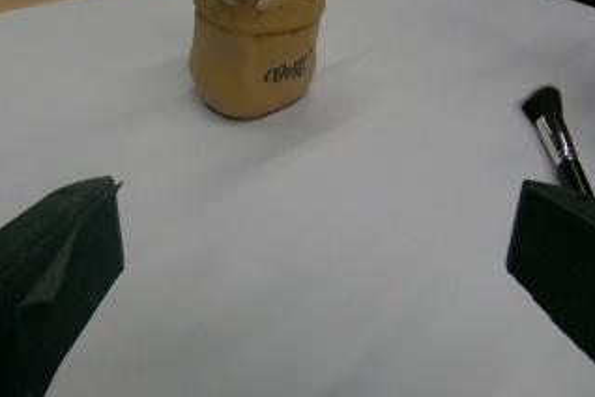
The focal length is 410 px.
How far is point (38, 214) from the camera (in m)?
0.068
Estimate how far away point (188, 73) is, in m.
0.300
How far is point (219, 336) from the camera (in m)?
0.165
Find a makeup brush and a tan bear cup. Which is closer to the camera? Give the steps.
Makeup brush: pixel (543, 102), depth ≈ 28.0 cm
Tan bear cup: pixel (257, 32), depth ≈ 22.3 cm
Depths: 22.3 < 28.0
Closer: tan bear cup
